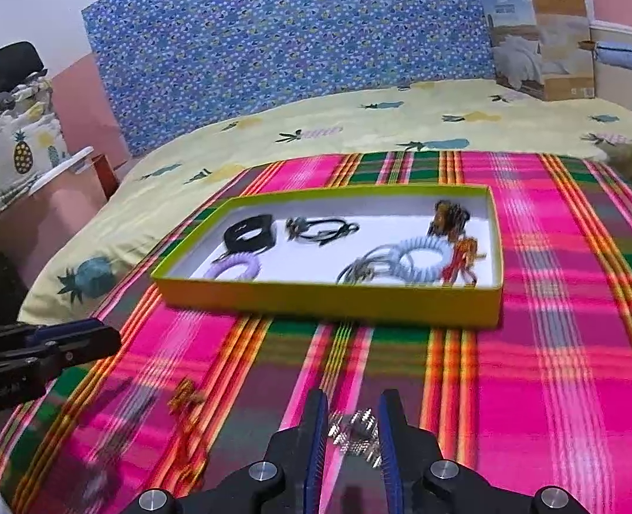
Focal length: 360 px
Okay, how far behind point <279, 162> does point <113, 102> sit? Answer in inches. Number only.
30.3
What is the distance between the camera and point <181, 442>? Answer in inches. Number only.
7.2
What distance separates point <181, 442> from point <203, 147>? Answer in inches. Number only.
46.8
